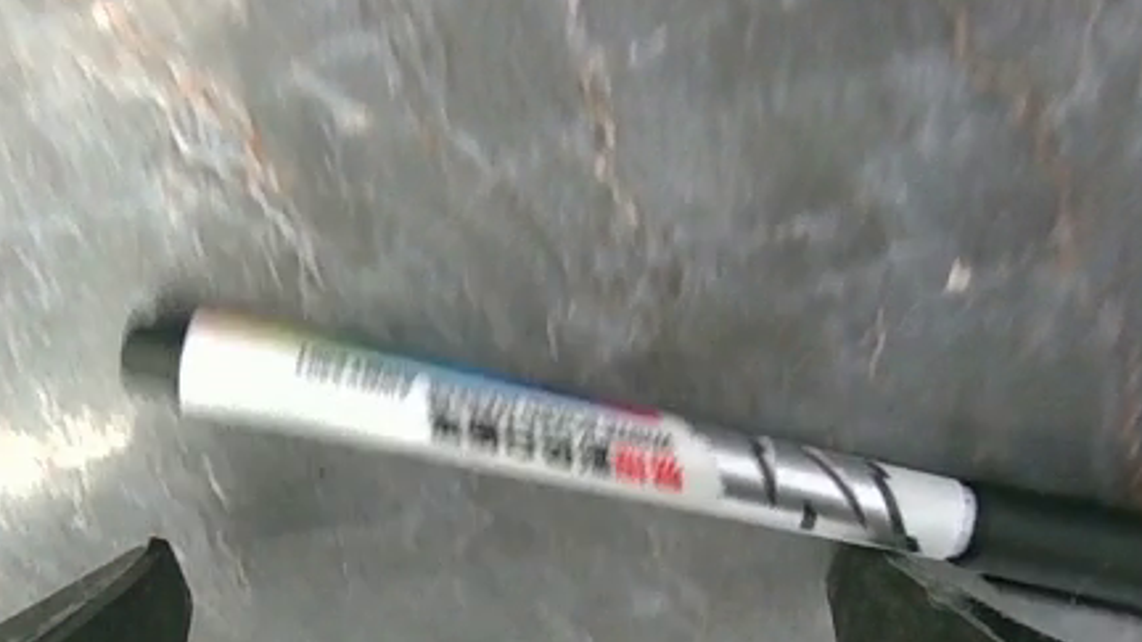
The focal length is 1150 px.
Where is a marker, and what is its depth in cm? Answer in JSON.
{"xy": [265, 376], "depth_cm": 13.9}
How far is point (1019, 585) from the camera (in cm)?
15.1
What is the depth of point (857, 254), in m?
0.124
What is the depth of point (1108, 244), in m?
0.120
